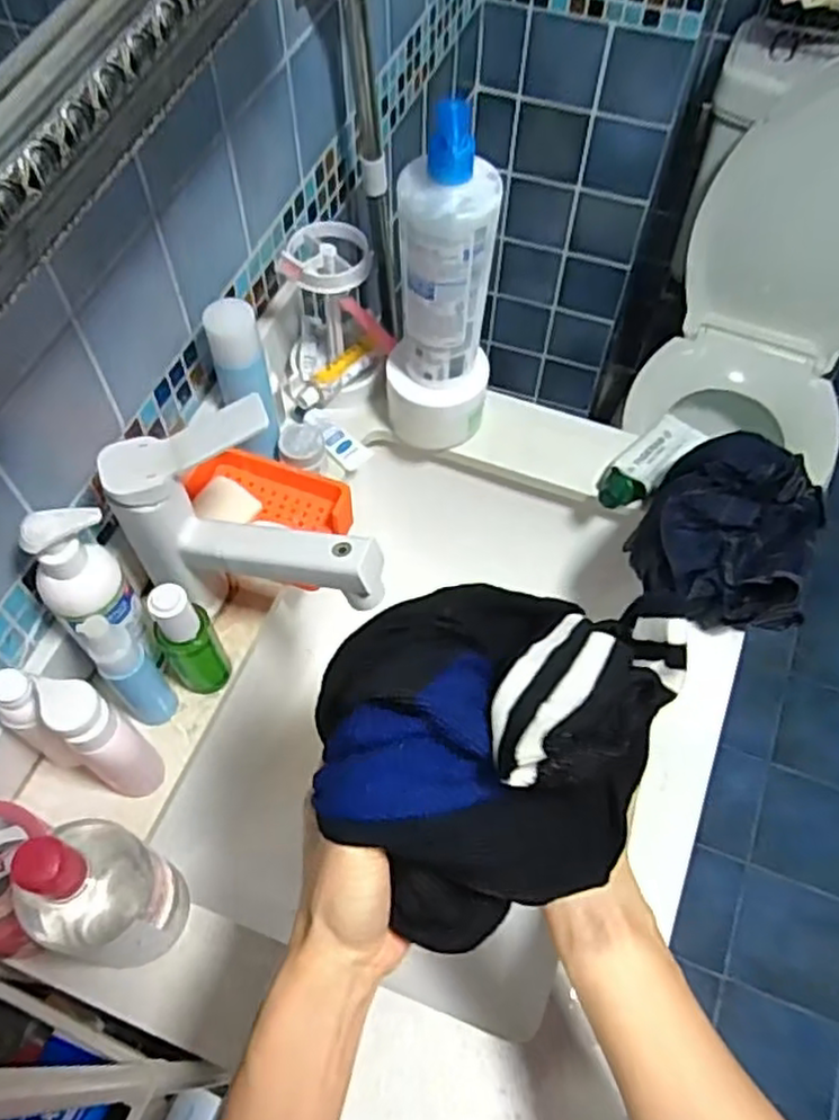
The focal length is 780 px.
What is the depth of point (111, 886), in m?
0.420
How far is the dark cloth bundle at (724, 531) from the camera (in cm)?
61.0
